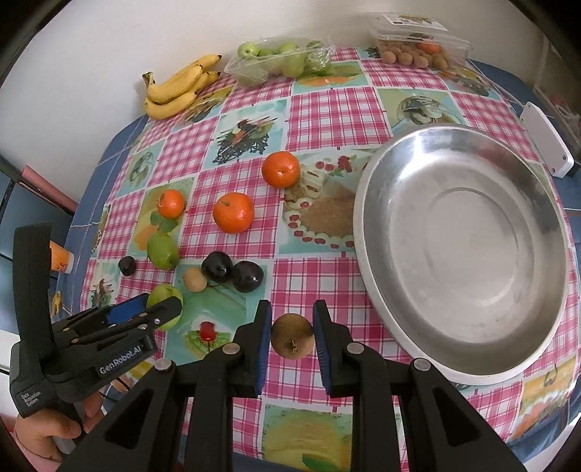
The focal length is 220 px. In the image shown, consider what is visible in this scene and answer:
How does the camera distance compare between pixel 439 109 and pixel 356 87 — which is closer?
pixel 439 109

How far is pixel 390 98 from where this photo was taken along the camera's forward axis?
221mm

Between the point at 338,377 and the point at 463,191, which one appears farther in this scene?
the point at 463,191

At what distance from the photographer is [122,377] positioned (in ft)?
0.65

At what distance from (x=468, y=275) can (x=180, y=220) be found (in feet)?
1.02

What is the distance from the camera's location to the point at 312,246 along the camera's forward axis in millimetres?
189

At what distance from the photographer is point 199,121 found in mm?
321

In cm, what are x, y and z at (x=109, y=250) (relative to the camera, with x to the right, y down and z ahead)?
(-31.0, 0.2, 29.1)

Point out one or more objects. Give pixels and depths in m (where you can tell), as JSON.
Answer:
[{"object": "empty metal bowl", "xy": [461, 254], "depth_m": 0.148}, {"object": "orange tube", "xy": [61, 257]}, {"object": "small brown fruit", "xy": [292, 339], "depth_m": 0.108}]

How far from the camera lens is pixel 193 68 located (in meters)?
0.31

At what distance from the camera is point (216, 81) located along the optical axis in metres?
0.39

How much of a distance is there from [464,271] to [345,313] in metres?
0.11

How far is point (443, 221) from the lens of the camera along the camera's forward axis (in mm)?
161

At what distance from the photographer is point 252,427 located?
145mm

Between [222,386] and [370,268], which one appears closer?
[222,386]

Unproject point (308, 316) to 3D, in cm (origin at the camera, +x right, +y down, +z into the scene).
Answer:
(1.5, 5.3, 17.1)

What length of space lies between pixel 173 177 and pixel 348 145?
24.6cm

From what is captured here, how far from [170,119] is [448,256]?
542 millimetres
